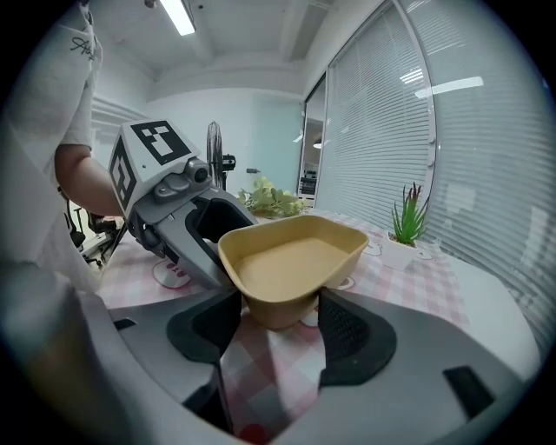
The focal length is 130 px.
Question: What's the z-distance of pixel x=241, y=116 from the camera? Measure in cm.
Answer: 170.6 cm, roughly.

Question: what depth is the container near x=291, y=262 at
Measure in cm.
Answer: Maybe 16.0 cm.

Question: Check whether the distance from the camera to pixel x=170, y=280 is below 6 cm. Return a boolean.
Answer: false

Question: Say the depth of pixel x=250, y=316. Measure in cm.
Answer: Close to 10.3 cm.

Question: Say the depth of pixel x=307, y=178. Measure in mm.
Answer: 2191 mm from the camera.

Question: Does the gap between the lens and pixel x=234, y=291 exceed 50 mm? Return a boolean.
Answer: true

